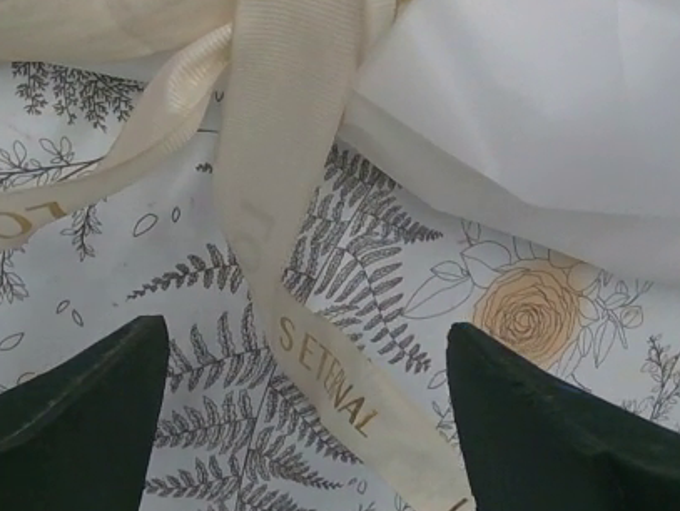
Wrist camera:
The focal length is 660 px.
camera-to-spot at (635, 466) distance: 7.0 cm.
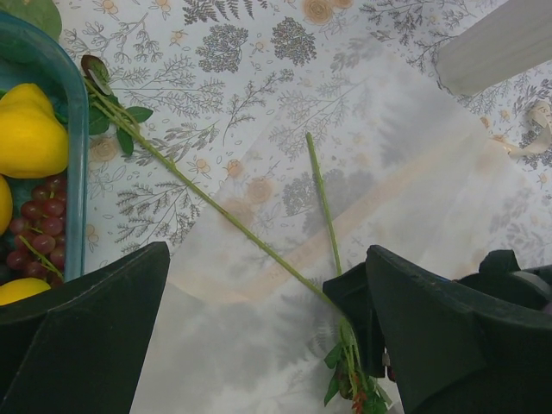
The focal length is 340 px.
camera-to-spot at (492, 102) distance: 49.8 cm.
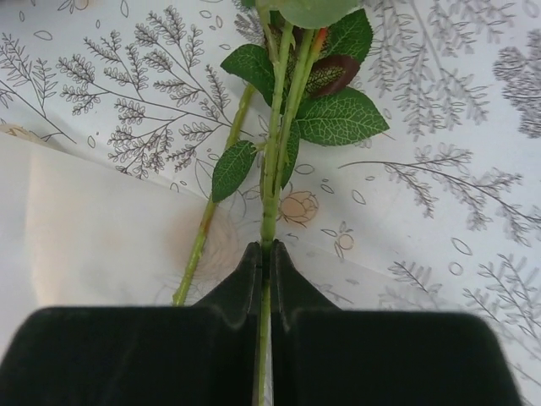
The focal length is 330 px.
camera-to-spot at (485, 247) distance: 16.2 cm.
